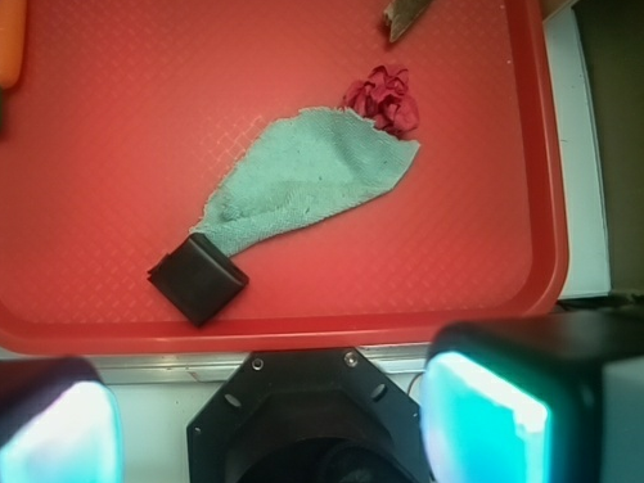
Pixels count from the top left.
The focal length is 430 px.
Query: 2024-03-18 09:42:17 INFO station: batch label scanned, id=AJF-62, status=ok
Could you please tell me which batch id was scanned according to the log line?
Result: The scanned batch id was AJF-62.
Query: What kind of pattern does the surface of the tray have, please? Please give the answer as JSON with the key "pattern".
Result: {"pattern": "embossed crosshatch texture"}
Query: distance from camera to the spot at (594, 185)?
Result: The depth is 32.7 cm.
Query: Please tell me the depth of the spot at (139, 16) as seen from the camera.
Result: Maybe 28.5 cm.
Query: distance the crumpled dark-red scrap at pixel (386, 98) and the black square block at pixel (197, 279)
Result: Estimated: 16.8 cm.
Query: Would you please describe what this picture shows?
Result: A red tray holds a pale green cloth, a black block-like object, a crumpled dark-red scrap and a few partly visible items, with black gripper parts and glowing blue-green fingertips along the bottom edge.
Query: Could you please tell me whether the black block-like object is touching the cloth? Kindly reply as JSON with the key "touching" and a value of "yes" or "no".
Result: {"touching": "yes"}
